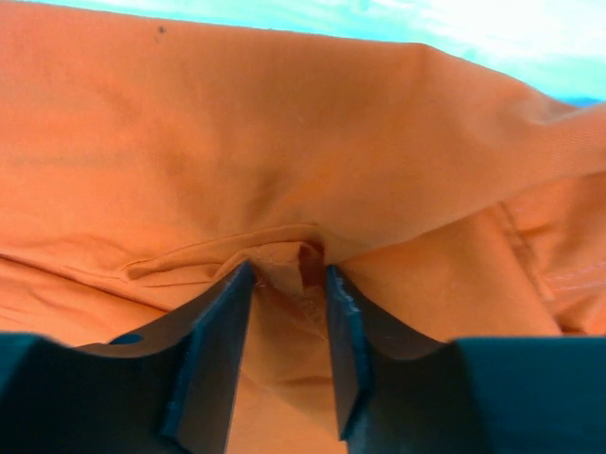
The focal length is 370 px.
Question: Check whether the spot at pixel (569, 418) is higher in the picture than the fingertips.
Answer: No.

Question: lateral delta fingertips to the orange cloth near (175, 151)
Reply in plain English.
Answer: Maybe 43 mm left.

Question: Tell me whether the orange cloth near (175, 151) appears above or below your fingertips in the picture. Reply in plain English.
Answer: In the picture, the orange cloth near (175, 151) is above the fingertips.

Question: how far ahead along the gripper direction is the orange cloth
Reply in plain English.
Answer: Roughly 31 mm.

